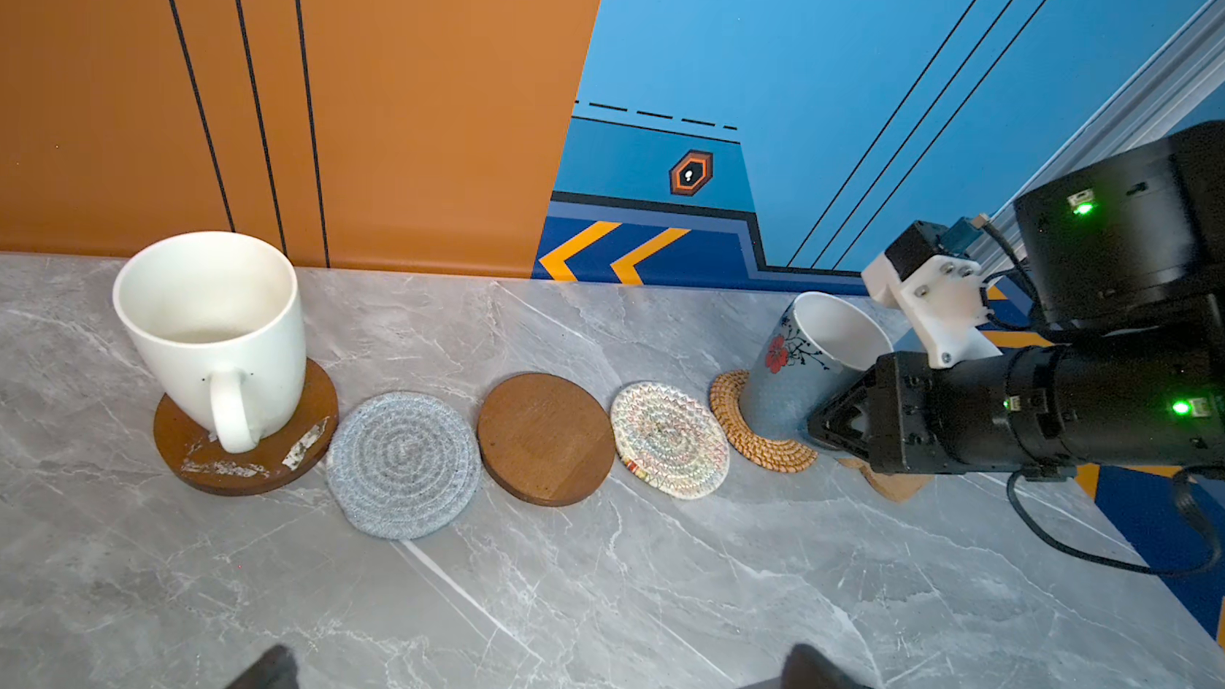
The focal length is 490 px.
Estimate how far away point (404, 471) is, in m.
0.338
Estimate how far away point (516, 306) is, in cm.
47.3
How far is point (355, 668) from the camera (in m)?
0.271
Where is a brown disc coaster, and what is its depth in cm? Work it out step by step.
Position in the image: (541, 426)
Opposite edges: (478, 417), (612, 462)
Apparent size = sqrt((612 - 478)^2 + (462 - 417)^2) = 141 px
Real size: about 10.7 cm
Distance = focal length * real size / apparent size = 490 * 10.7 / 141 = 37.2 cm
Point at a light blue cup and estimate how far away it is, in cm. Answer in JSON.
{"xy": [804, 341], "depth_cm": 35.8}
